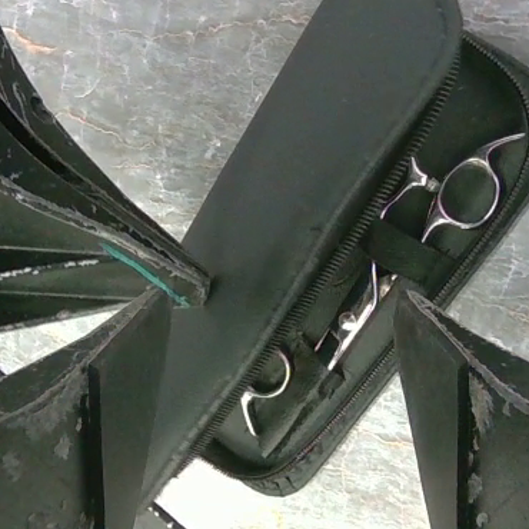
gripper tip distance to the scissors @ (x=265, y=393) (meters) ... 0.112
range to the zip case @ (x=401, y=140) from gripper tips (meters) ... 0.061
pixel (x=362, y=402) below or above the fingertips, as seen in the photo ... below
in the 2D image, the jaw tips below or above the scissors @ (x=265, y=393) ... above
